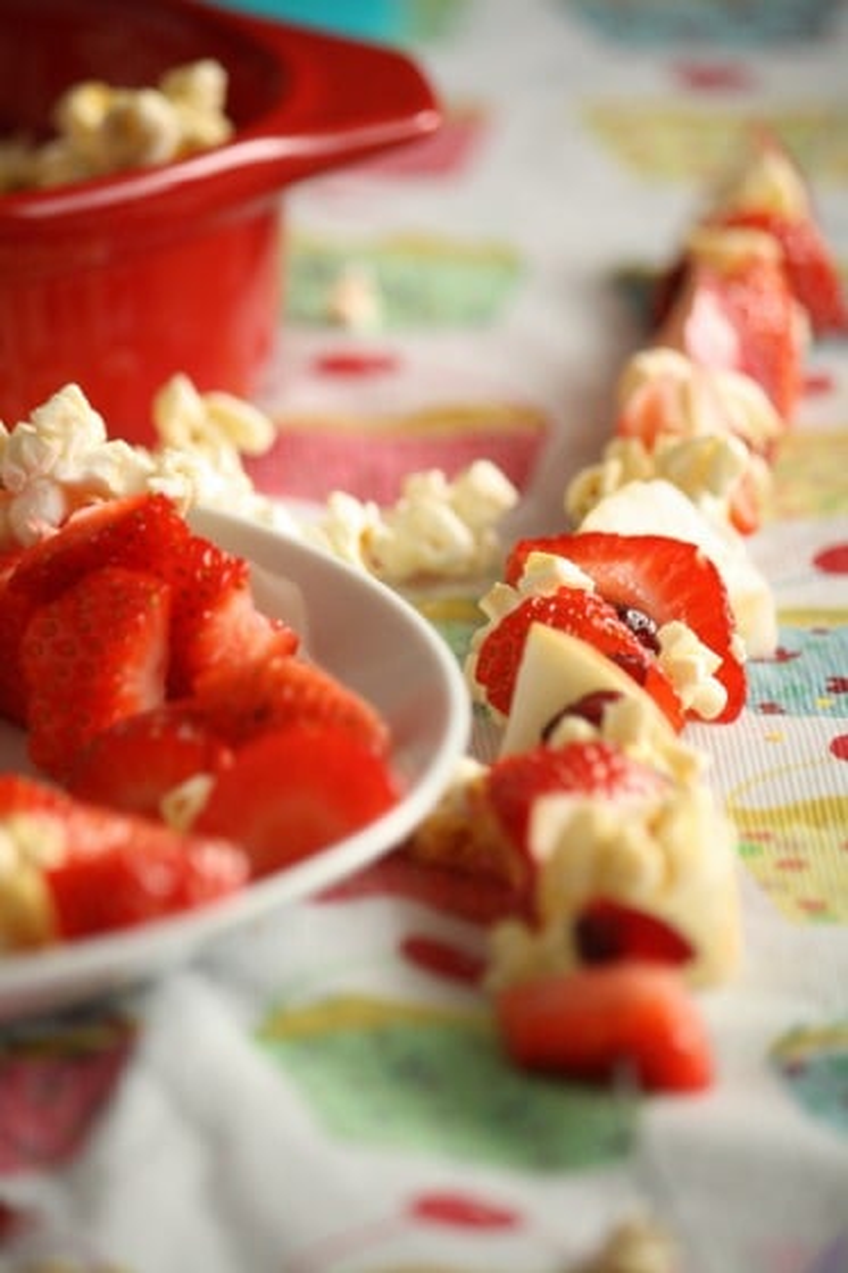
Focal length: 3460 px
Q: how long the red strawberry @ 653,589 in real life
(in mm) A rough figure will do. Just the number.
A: 34
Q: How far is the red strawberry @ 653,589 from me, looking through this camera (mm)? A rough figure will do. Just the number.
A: 457
